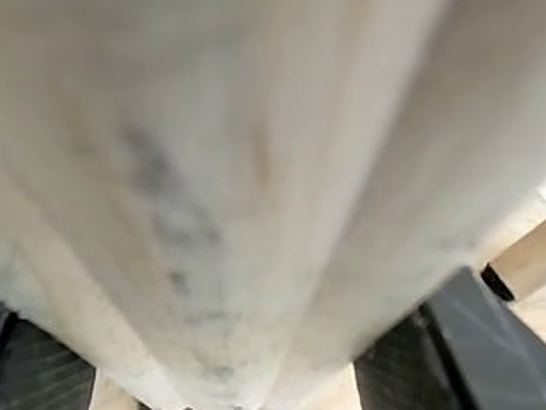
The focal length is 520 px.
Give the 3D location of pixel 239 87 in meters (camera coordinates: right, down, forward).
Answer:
(-0.003, -0.009, 0.039)

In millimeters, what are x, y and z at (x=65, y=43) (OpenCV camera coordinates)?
(-15, -12, 36)

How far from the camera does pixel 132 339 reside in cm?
7.1

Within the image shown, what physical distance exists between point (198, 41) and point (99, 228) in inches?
0.99

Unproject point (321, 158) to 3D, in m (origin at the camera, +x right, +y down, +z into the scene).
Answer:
(0.004, -0.004, 0.047)

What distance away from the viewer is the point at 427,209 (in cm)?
5.5

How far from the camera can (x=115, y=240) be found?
0.054 metres

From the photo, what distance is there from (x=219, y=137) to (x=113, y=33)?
0.012 m

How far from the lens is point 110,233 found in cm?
5.3

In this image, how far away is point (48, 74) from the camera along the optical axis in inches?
1.49

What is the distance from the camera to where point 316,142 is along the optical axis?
0.045m

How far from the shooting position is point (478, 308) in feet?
0.222

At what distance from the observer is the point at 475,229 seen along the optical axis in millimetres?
60

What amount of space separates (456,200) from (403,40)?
21mm

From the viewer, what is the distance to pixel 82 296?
6.3 centimetres

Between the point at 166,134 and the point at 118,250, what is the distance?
0.019m

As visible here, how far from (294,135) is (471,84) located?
1.4 centimetres

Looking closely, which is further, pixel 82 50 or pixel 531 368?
pixel 531 368

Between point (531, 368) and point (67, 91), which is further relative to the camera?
point (531, 368)
